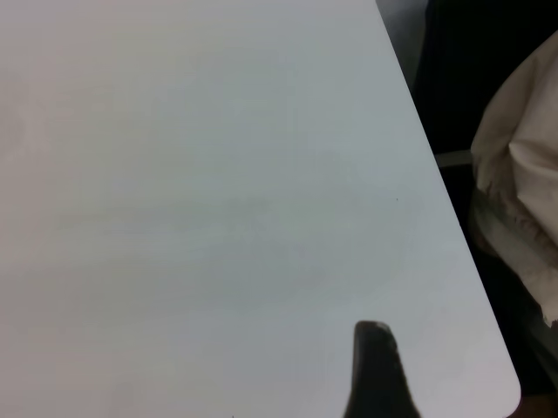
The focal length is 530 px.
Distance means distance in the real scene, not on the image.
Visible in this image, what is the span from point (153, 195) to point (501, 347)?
13.70 inches

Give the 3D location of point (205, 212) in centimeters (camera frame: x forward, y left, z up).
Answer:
(51.7, 6.7, 0.1)

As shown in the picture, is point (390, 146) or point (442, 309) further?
point (390, 146)

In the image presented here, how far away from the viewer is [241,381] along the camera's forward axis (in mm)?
433

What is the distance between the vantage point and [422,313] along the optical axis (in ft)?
1.558

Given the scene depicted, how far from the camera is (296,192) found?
536mm

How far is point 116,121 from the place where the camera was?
57.1 cm

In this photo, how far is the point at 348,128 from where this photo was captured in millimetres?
588

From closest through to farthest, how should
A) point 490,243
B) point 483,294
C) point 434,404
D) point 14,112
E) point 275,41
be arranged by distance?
point 434,404 < point 483,294 < point 14,112 < point 275,41 < point 490,243

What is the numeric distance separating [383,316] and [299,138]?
0.699 feet

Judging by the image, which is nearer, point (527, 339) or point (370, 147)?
point (370, 147)

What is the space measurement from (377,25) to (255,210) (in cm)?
32.5

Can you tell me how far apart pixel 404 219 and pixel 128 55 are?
370 millimetres

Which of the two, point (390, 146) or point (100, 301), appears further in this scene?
point (390, 146)

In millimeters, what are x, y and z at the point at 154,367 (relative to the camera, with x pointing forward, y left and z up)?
(434, 97, -126)

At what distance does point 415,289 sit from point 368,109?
8.81 inches

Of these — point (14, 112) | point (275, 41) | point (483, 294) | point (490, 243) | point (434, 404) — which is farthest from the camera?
point (490, 243)

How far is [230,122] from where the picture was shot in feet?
1.907

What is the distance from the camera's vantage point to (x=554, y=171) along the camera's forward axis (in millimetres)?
652

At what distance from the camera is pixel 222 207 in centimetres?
52.1

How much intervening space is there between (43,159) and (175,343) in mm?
240

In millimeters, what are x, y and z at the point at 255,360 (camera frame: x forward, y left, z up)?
(443, 16, -122)

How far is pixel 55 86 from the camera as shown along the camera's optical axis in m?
0.592
